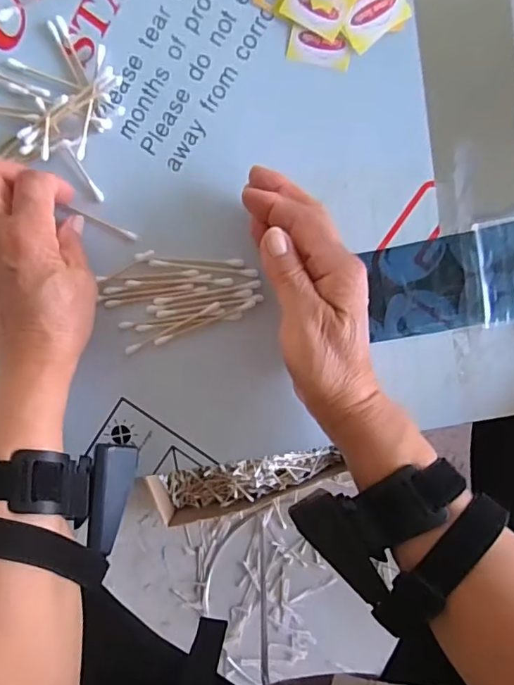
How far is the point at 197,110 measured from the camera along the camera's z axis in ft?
1.218

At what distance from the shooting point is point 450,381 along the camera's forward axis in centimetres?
37.2

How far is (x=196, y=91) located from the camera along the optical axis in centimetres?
37.1

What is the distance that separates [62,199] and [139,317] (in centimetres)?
8.9

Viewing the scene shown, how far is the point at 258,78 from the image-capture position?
0.370 metres

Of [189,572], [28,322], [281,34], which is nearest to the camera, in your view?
[28,322]

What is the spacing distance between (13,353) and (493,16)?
355mm

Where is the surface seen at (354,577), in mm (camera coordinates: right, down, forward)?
(57, 141, 302)

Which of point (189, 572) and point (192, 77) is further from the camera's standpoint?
point (189, 572)

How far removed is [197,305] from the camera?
368 mm

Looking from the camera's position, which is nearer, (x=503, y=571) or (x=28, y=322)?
(x=503, y=571)

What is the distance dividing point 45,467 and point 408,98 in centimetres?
31.6

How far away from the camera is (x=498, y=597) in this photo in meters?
0.257

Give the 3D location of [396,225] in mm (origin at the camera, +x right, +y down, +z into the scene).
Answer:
(89, -71, 372)

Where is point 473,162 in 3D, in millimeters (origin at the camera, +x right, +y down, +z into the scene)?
(135, -108, 372)

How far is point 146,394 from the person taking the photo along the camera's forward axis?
37.2 cm

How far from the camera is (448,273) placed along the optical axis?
37.4 cm

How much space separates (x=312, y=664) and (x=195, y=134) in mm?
806

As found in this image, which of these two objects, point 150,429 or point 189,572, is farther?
point 189,572

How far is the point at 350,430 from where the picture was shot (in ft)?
0.980

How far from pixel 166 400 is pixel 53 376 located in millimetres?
90

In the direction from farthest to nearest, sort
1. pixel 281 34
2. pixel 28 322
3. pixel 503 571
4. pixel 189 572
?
1. pixel 189 572
2. pixel 281 34
3. pixel 28 322
4. pixel 503 571

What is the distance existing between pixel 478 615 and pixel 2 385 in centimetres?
28.7
